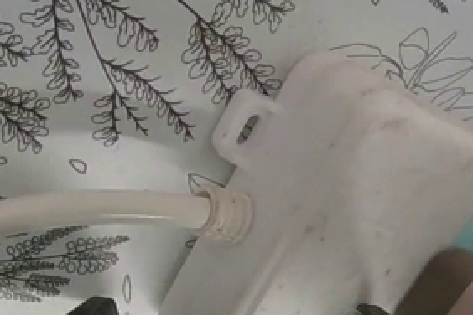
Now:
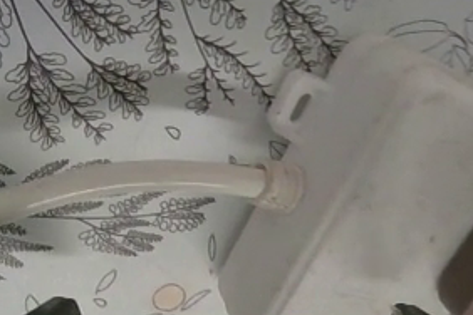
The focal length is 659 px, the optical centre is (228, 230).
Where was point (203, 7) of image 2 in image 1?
[109, 27]
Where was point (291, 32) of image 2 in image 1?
[210, 56]
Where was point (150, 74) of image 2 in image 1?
[49, 102]
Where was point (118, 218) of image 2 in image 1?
[17, 261]
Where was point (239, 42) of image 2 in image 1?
[151, 66]
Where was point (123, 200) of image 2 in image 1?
[23, 241]
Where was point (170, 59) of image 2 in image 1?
[72, 85]
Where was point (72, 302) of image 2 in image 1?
on the gripper
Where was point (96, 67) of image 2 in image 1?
out of view
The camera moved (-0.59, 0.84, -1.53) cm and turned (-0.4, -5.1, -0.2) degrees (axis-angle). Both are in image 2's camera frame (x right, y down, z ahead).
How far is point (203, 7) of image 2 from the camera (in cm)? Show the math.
Match in image 1: (109, 27)
Lens distortion: small
With the camera's turn undone = (109, 27) rotated by (0.4, 5.1, 0.2) degrees = (169, 24)
Parallax in x = 169 - 203 = -34 px
Pixels from centre = 169 - 228 = -59 px
Depth = (focal length * move right - pixels from centre * move ahead) / parallax = (659 * (-0.59) - (-59) * (-1.53)) / (-34) = (-388.81 - 90.27) / (-34) = -479.08 / (-34) = 14.1 cm
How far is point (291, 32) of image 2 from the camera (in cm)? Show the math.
Match in image 1: (210, 56)
Lens distortion: small
With the camera's turn undone = (210, 56) rotated by (0.4, 5.1, 0.2) degrees = (269, 51)
Parallax in x = 269 - 291 = -22 px
Pixels from centre = 269 - 228 = 41 px
Depth = (focal length * move right - pixels from centre * move ahead) / parallax = (659 * (-0.59) - 41 * (-1.53)) / (-22) = (-388.81 - (-62.73)) / (-22) = -326.08 / (-22) = 14.8 cm
